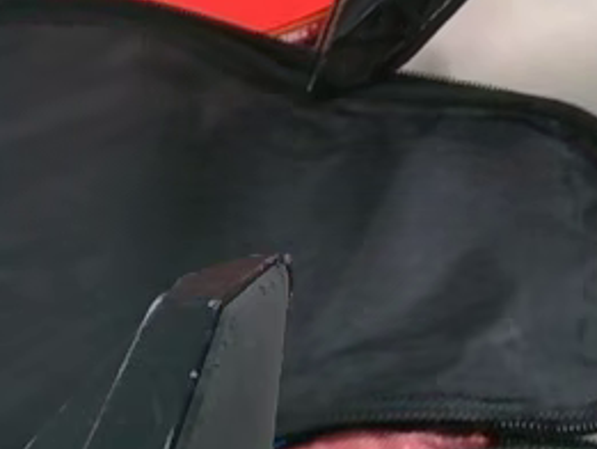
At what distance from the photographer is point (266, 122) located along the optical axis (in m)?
0.291

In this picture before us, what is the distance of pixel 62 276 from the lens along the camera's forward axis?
0.814 ft

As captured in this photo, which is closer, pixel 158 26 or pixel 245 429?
pixel 245 429

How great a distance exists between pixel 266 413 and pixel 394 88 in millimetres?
216

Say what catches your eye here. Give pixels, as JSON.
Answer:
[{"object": "open case", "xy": [165, 250]}]

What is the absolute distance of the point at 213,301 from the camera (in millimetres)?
80

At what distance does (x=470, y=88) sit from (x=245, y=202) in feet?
0.271

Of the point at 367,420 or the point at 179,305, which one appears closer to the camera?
the point at 179,305

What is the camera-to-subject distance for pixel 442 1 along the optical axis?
0.889ft

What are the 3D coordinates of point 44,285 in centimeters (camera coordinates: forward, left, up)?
(24.5, 6.4, -1.6)

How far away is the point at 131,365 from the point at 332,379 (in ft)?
0.523

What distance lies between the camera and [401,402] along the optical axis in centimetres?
21.7

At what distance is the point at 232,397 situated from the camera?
0.252 feet

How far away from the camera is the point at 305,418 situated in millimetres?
215

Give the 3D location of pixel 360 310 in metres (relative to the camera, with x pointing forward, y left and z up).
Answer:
(0.245, -0.017, -0.023)

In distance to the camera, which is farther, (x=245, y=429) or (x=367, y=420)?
(x=367, y=420)

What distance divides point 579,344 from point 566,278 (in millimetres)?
24

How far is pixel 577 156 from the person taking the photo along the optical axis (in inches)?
10.71
